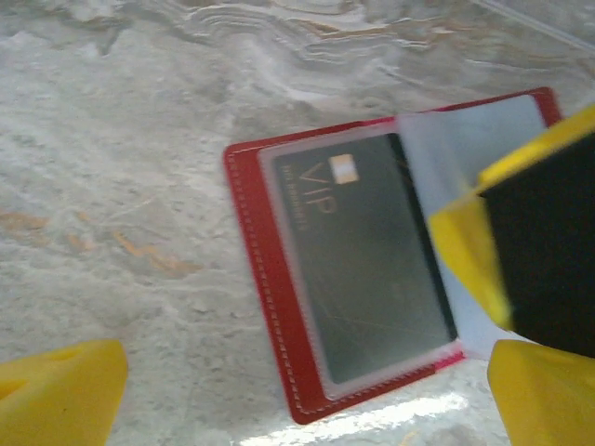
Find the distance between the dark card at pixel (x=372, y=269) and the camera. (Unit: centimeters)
14 cm.
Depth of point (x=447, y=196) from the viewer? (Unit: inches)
6 in.
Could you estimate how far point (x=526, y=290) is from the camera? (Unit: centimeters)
8 cm.
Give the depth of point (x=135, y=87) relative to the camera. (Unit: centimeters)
14 cm.
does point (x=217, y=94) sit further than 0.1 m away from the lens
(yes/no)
Yes.
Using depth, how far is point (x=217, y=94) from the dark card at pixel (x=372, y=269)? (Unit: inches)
4 in.
